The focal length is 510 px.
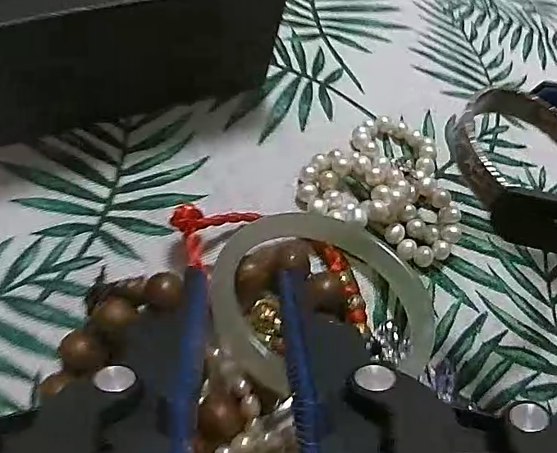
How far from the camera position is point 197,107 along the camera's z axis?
20.3cm

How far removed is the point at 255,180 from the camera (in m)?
0.19

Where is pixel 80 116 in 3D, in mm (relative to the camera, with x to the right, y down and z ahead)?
(-75, -41, 179)

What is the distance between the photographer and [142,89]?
18.2 cm

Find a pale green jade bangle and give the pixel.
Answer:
[398, 267]

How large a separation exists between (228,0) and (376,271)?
0.11 m

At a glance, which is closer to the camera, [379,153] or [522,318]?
[522,318]

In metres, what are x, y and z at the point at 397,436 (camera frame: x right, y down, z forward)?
(0.018, 0.032, 0.070)

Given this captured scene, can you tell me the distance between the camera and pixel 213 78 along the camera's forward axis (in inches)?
7.66

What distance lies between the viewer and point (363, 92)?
22.9cm

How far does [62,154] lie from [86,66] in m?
0.04

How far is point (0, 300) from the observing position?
0.14 meters

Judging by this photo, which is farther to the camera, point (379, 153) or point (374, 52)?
point (374, 52)

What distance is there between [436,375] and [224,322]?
7.9 centimetres

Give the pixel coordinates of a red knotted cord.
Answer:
(200,226)

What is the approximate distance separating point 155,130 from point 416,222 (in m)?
0.11

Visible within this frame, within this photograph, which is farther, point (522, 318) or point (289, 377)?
point (522, 318)

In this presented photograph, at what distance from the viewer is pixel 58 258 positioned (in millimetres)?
157

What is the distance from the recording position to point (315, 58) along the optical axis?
235mm
